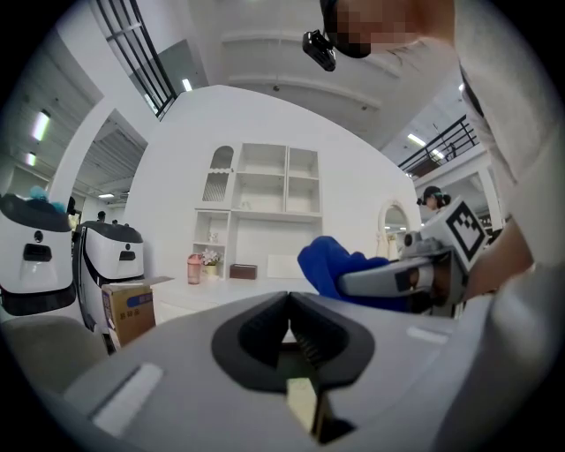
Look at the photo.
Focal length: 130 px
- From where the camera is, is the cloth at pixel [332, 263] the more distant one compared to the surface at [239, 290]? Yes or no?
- no
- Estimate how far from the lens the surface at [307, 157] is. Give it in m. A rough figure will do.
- about 1.21m
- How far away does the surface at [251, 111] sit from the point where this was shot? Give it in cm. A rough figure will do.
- about 145cm
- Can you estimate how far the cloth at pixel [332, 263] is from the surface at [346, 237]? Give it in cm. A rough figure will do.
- about 128cm
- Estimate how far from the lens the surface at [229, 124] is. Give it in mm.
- about 1375mm
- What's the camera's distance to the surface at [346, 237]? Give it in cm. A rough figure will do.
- about 129cm
